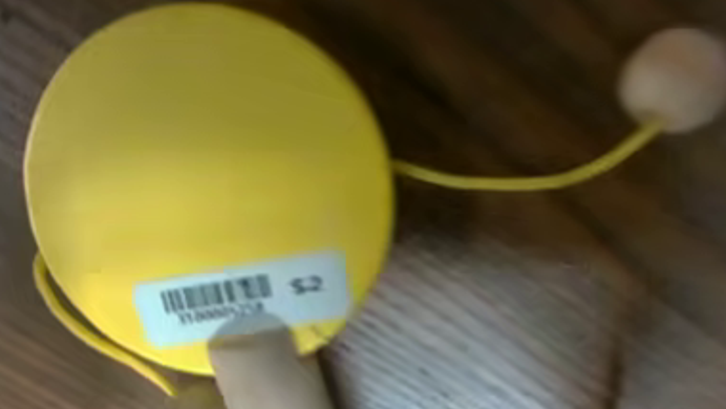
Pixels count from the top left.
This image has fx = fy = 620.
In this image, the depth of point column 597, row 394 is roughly 10.1 centimetres.
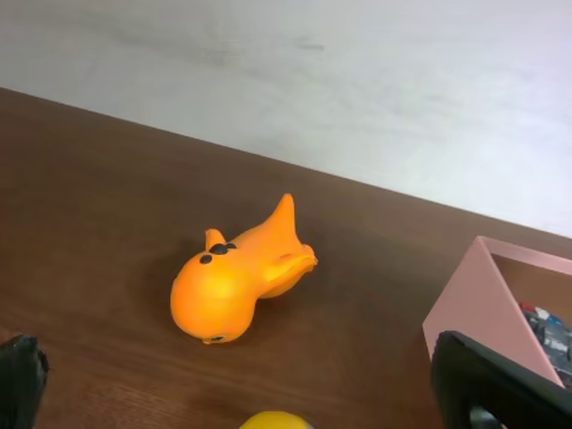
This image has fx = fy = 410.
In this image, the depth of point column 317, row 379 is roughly 30.7 centimetres.
